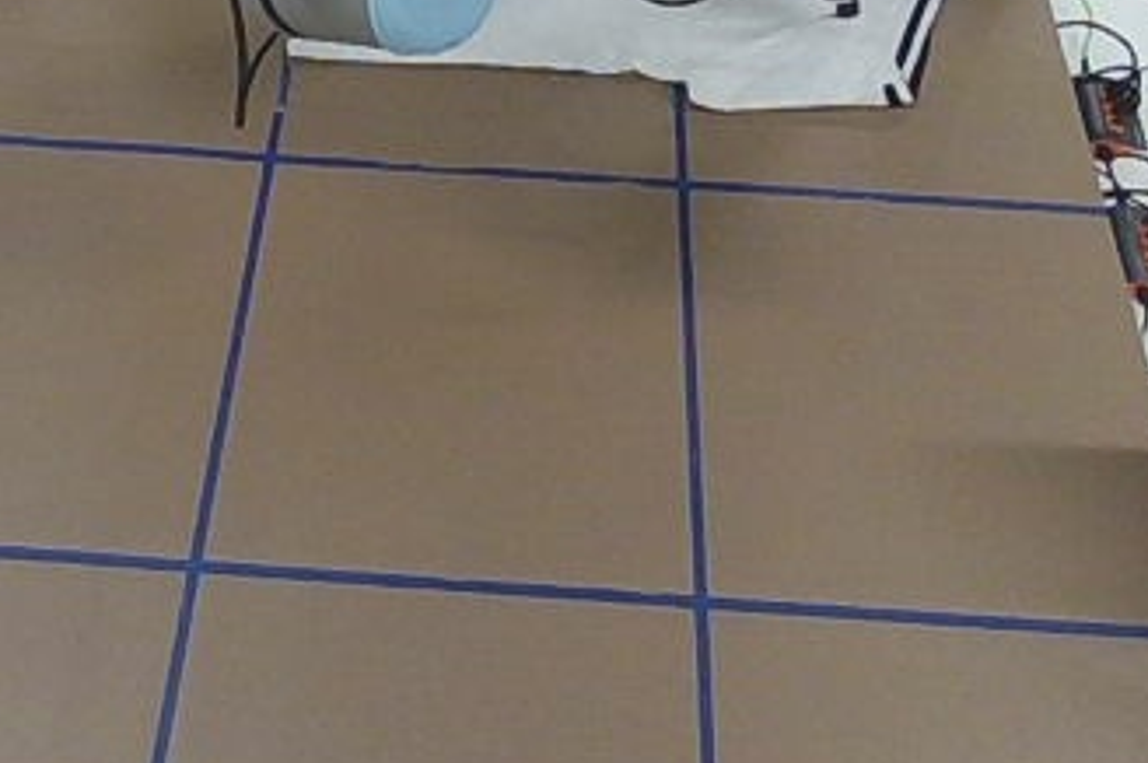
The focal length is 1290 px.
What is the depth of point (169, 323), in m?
1.153
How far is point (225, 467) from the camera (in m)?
1.072
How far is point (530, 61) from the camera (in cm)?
132.9
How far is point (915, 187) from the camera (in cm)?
123.9
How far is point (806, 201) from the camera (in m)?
1.231
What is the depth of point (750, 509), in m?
1.055
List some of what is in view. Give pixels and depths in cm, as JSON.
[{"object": "orange electronics board", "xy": [1114, 117], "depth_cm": 138.0}]
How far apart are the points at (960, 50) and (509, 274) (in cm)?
55.2
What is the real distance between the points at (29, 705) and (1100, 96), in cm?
120.2
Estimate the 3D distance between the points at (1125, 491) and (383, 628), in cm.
61.6
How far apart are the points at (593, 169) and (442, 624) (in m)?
0.463
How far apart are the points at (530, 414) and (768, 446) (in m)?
0.201
